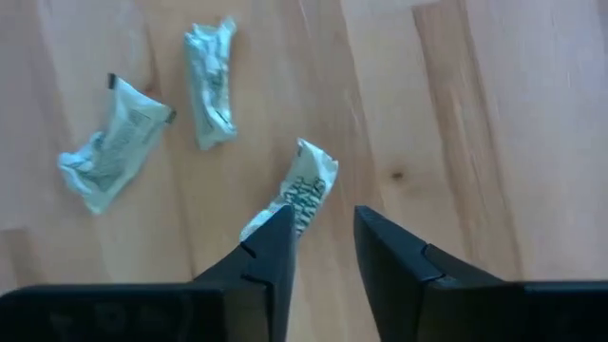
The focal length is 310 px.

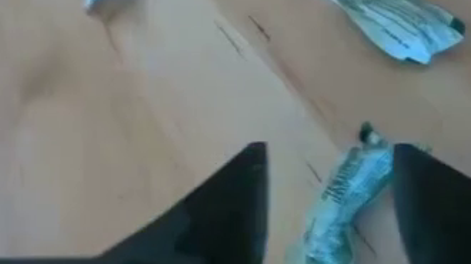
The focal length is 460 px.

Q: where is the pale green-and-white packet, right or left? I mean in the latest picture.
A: right
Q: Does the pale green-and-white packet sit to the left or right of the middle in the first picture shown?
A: left
